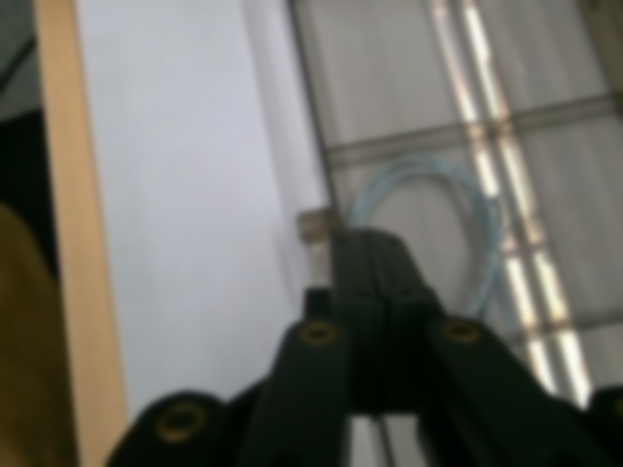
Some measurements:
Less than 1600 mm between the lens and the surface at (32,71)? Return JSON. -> {"value": true}
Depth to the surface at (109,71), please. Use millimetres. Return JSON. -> {"value_mm": 161}
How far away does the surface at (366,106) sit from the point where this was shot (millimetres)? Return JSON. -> {"value_mm": 159}
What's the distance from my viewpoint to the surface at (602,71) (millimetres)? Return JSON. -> {"value_mm": 163}
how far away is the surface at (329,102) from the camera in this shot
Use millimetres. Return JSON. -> {"value_mm": 159}
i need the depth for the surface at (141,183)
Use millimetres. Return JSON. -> {"value_mm": 153}
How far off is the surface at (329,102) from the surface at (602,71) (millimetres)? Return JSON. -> {"value_mm": 110}
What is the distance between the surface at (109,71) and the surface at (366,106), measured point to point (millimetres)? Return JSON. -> {"value_mm": 97}
